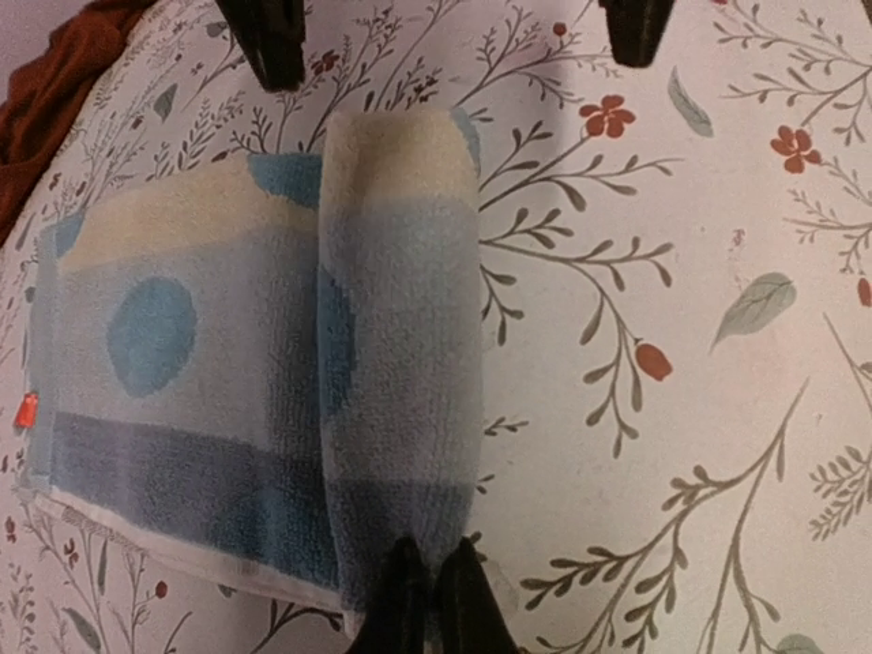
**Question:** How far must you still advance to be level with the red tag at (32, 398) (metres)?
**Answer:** 0.076 metres along the approach axis.

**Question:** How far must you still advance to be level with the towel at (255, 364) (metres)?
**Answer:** 0.045 metres along the approach axis.

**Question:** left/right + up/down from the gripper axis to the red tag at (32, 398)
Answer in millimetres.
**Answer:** It's 203 millimetres left and 22 millimetres down in the gripper's frame.

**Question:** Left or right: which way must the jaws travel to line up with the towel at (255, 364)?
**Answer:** The answer is left.

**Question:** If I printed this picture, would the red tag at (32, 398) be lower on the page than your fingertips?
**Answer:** No.

